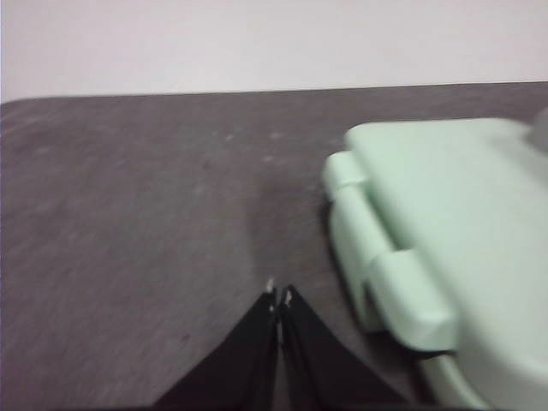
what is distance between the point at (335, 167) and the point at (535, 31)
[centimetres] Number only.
64.0
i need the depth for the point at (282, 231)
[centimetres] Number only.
35.8
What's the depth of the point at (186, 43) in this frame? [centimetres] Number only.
63.0
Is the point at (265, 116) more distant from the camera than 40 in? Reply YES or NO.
NO
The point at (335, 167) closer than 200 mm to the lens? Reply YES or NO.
NO
